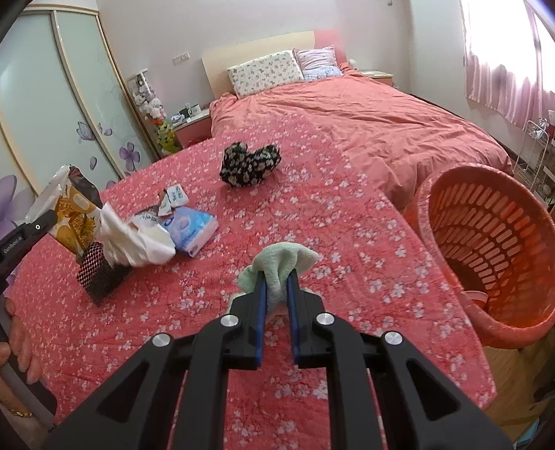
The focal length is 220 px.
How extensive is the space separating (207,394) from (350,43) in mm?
2853

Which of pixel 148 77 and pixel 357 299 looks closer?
pixel 357 299

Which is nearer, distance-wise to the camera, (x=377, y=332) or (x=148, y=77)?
(x=377, y=332)

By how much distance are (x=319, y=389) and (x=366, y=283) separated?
9.0cm

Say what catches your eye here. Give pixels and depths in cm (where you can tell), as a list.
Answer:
- dark checked cloth [98,274]: 21.8 cm
- white plastic bag [142,241]: 18.9 cm
- pink quilt [369,112]: 103.7 cm
- blue tissue pack [192,227]: 22.9 cm
- pale green cloth [279,263]: 11.6 cm
- orange basket [495,241]

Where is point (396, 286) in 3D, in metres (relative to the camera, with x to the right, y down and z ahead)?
(0.095, 0.049, 0.155)

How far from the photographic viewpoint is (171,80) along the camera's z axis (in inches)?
67.81

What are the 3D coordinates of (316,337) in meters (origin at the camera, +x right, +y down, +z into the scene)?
(0.014, 0.042, 0.073)

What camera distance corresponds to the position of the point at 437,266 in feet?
0.509

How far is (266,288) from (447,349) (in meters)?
0.143

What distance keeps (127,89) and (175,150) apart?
92.1 cm

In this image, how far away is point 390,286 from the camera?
157 millimetres

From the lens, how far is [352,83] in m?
1.480

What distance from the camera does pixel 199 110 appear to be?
189.5 centimetres

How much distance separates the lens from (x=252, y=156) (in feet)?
0.851

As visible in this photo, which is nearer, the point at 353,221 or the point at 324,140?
the point at 353,221

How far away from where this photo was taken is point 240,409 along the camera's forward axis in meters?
0.115

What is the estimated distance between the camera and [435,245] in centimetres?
17.8
